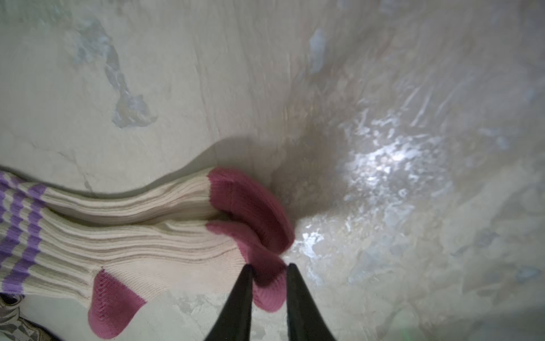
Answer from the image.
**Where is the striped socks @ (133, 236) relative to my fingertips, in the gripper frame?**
4.3 inches to the left / 1.0 inches down / 2.0 inches forward

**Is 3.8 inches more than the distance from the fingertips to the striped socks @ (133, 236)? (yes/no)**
no

